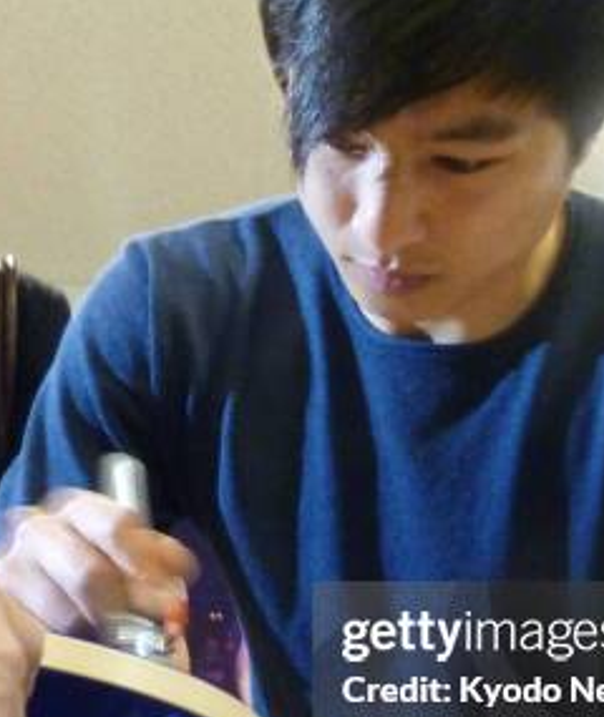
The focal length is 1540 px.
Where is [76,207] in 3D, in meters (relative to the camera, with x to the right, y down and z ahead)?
(-0.31, -0.21, 2.15)

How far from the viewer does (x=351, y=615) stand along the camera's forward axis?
721 mm

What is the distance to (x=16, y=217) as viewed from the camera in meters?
2.16

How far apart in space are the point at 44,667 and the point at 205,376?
1.05 ft

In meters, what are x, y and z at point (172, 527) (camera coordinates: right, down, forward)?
(-0.06, 0.08, 0.76)

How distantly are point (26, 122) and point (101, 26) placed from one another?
198mm

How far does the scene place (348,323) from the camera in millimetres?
737

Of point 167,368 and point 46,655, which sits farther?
point 167,368

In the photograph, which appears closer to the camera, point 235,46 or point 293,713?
point 293,713

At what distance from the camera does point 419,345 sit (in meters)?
0.72

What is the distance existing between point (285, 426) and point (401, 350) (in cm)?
7

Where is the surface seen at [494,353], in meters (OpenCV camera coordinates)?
(0.09, 0.00, 0.72)

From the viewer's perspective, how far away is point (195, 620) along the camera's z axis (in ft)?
2.31

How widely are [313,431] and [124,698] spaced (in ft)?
0.99

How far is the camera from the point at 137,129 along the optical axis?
6.95 ft

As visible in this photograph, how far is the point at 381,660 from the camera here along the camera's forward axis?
0.71m

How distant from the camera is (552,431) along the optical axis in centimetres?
71

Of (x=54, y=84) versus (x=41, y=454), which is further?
(x=54, y=84)

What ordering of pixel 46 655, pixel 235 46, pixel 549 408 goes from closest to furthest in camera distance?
pixel 46 655 < pixel 549 408 < pixel 235 46

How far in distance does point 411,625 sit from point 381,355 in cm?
13

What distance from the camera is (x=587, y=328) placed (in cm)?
72

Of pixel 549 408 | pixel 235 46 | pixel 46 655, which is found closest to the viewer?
pixel 46 655

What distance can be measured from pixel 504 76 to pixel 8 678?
371mm
